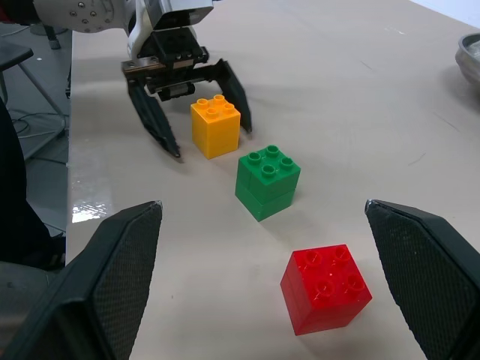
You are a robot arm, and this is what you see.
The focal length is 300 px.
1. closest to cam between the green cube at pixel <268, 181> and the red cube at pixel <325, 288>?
the red cube
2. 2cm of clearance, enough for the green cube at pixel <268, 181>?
no
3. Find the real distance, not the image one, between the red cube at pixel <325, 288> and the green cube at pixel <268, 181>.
approximately 7.2cm
